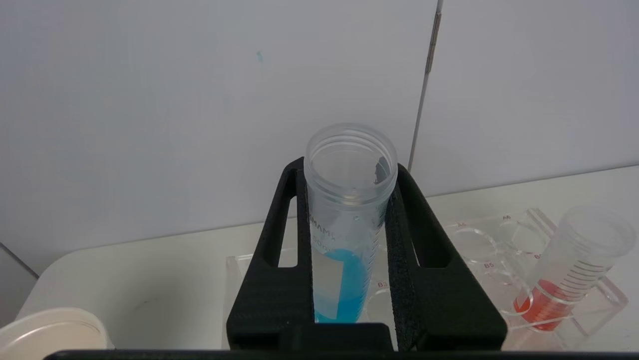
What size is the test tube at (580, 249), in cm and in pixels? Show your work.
Physical span ≈ 8.7 cm
Edge pixels: (521, 312), (614, 214)
Span in the image = sqrt((614 - 521)^2 + (312 - 214)^2) = 135 px
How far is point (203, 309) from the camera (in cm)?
29.1
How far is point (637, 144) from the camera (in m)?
0.391
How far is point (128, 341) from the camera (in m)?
0.270
